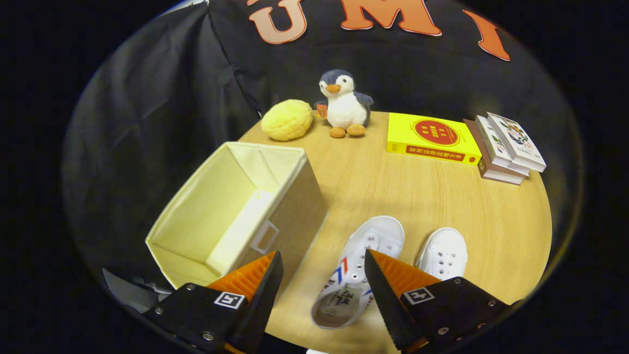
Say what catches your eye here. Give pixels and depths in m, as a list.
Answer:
- penguin toy (344, 104): 0.475 m
- open fabric storage box (287, 218): 0.216 m
- yellow round plush (287, 119): 0.515 m
- yellow book (433, 137): 0.388 m
- round wooden table (456, 212): 0.271 m

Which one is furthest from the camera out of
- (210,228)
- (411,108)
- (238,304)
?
(411,108)

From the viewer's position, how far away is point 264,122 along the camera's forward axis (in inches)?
21.51

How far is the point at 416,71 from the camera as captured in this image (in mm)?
479

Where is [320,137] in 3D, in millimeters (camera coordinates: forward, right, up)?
(549, 18, 142)

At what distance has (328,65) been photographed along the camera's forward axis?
648 millimetres

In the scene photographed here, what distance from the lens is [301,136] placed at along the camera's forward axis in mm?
577

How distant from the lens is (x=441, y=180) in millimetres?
336

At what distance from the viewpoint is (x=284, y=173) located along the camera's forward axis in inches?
11.84

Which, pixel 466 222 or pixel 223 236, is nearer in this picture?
pixel 466 222

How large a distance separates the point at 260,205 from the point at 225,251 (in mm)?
145

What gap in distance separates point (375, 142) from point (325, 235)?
323 millimetres

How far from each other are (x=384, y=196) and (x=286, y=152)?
0.225m

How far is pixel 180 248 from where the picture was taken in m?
0.247

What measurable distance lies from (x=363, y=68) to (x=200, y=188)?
734mm

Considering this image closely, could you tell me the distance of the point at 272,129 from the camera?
1.759 ft

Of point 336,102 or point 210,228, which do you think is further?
point 336,102

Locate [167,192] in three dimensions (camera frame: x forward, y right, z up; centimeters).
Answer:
(76.6, -84.0, -9.3)
